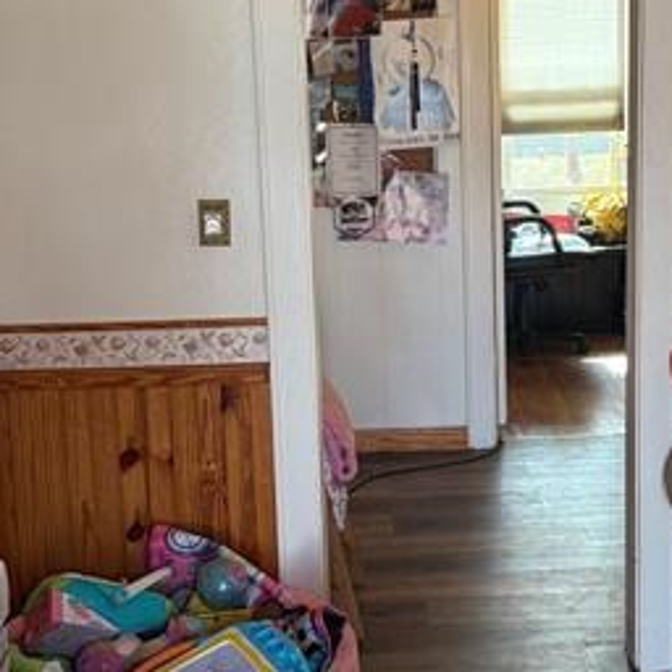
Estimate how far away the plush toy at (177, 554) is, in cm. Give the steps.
Edges: (148, 534), (215, 555)
Physical span: about 16.9 cm
Apparent span = sqrt((215 - 148)^2 + (555 - 534)^2) = 70 px
Focal length: about 1210 px
Distance = focal length * physical span / apparent span = 1210 * 16.9 / 70 = 292.1 cm
